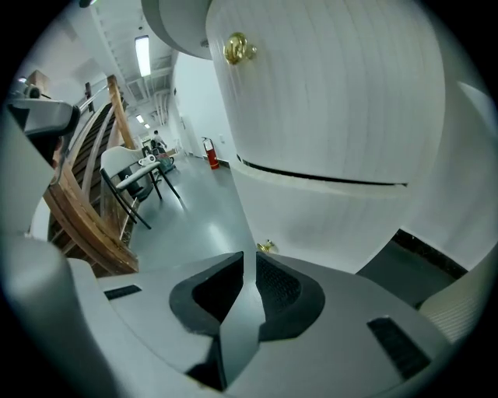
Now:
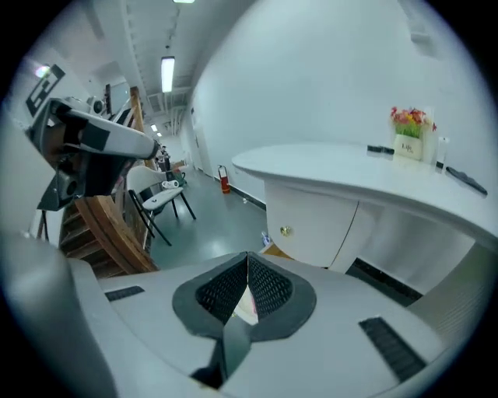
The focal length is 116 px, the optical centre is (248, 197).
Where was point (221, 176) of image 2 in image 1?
[207, 150]
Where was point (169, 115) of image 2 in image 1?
[153, 102]
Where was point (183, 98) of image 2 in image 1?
[165, 81]
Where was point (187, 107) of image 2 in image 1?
[170, 90]
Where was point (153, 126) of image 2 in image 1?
[139, 117]
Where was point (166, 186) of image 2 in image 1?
[142, 163]
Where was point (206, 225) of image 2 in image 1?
[190, 203]
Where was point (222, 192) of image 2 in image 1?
[210, 168]
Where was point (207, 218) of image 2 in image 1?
[192, 196]
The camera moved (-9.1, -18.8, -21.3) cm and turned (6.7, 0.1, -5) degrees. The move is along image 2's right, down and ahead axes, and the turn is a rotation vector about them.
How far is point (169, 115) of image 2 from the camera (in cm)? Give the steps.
In image 1: (153, 102)
Lens distortion: too large to triangulate
Depth by eye: about 312.7 cm
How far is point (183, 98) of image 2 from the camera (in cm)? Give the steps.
In image 1: (165, 81)
Lens distortion: too large to triangulate
Depth by eye: about 248.7 cm
